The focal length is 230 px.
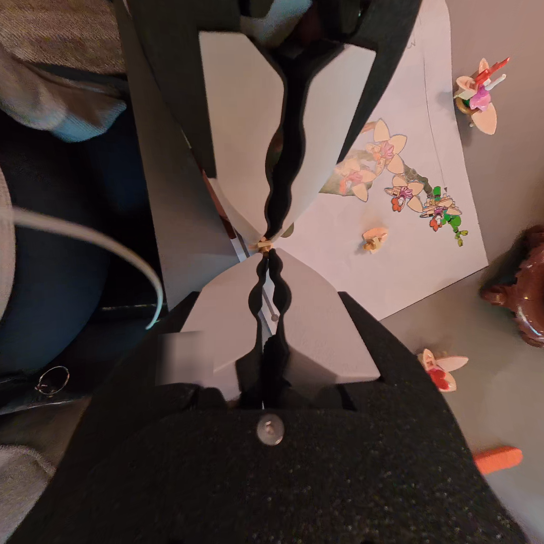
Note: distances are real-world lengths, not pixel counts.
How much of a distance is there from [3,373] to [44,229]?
116 mm

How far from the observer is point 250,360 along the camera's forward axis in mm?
70

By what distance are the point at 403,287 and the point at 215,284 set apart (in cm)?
14.1

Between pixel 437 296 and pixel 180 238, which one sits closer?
pixel 180 238

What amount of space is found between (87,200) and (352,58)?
0.23m

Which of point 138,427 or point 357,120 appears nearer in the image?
point 138,427

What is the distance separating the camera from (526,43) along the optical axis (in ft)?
0.53

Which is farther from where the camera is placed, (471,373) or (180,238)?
(471,373)

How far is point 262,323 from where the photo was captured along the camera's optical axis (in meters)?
0.15

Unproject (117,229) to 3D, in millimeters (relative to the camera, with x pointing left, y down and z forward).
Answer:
(156, -43, 230)

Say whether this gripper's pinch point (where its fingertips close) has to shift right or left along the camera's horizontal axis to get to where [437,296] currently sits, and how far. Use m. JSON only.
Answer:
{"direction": "right", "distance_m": 0.128}

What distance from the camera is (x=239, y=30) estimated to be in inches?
2.43

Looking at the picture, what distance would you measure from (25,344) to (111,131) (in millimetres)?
193

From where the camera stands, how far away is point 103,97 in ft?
0.67

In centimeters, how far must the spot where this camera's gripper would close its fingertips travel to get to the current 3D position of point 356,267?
6.3

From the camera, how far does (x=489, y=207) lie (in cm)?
17.3

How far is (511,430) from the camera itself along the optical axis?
0.20m

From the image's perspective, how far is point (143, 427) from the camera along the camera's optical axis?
5.3 centimetres

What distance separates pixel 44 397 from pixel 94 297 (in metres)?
0.11

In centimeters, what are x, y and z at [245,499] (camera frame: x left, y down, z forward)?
(0.5, 4.0, 4.0)

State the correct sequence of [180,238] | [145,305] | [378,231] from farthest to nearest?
1. [145,305]
2. [378,231]
3. [180,238]

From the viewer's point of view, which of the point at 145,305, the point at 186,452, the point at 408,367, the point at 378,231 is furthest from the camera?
the point at 145,305

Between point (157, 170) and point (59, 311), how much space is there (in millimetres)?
150

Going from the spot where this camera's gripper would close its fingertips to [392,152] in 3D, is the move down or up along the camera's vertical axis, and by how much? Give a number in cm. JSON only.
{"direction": "up", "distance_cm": 7.1}

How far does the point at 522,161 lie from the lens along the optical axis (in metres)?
0.17

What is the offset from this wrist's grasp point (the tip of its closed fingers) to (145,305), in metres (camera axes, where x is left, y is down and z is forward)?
(0.126, 0.045, 0.087)

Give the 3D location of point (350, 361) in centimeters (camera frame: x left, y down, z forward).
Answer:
(-2.3, 2.6, 6.8)
